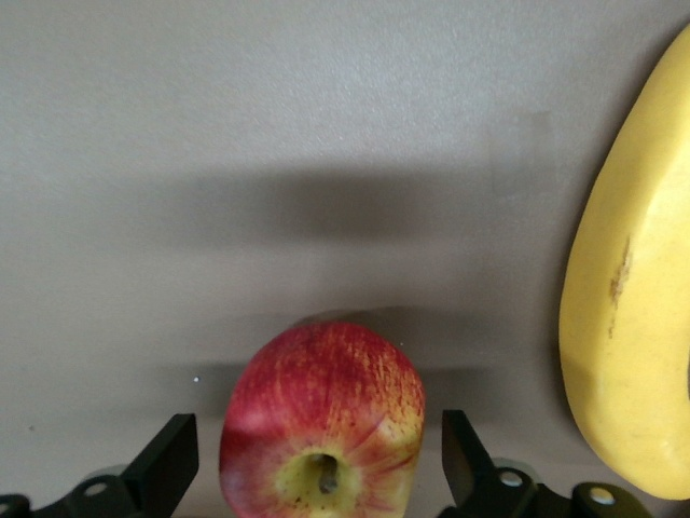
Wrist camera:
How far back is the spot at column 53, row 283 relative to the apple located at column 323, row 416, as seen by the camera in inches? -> 2.4 inches.
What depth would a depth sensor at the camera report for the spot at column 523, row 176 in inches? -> 6.1 inches.
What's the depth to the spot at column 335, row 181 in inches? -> 6.3 inches.
